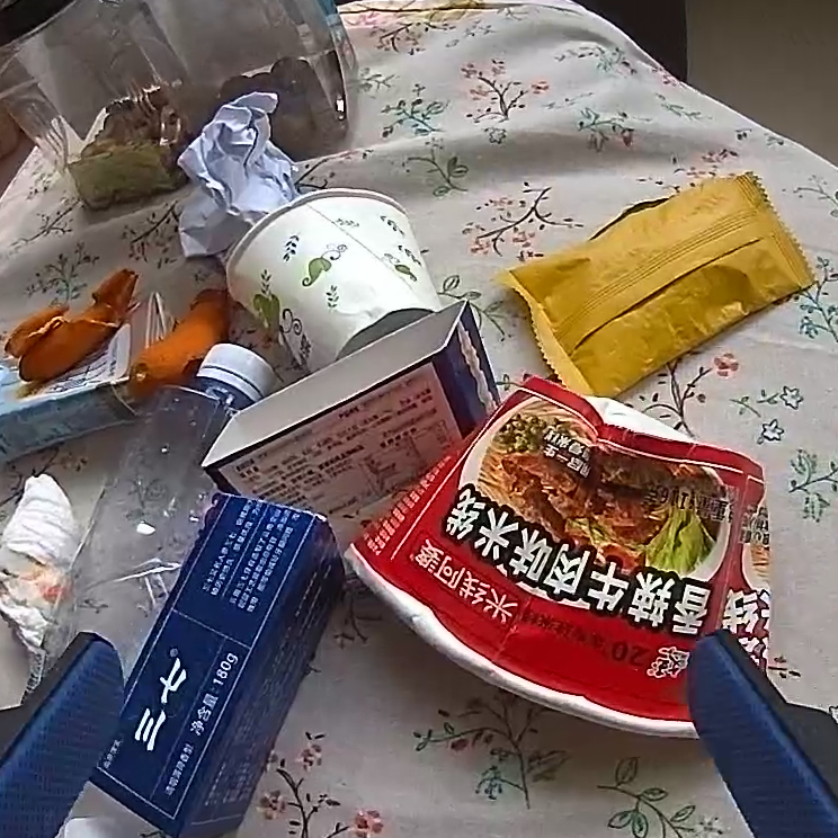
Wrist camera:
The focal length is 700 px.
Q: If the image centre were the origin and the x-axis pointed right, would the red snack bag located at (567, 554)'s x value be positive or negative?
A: positive
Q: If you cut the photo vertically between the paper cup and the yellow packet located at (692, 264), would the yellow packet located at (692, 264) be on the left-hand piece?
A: no
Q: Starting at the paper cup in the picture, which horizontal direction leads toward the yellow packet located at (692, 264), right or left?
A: right
